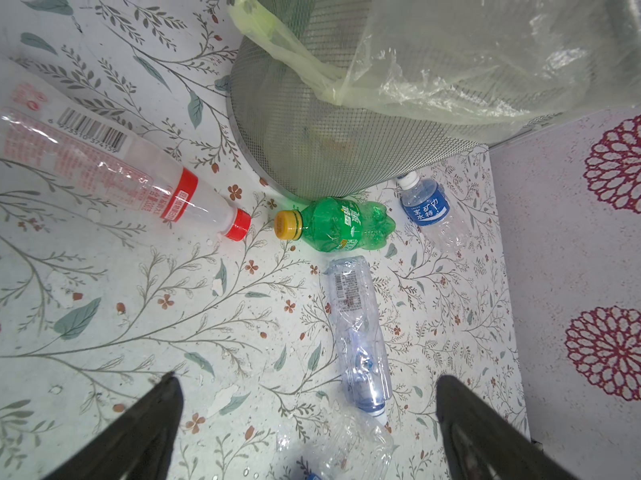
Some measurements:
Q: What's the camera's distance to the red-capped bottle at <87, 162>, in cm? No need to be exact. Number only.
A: 18
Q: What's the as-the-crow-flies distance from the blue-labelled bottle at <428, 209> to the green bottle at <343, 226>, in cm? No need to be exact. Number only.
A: 20
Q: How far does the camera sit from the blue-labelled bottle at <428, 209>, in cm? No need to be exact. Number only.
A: 44
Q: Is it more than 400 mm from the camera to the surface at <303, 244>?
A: no
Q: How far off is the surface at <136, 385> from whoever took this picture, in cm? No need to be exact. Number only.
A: 22
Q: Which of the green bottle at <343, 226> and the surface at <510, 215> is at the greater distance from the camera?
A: surface at <510, 215>
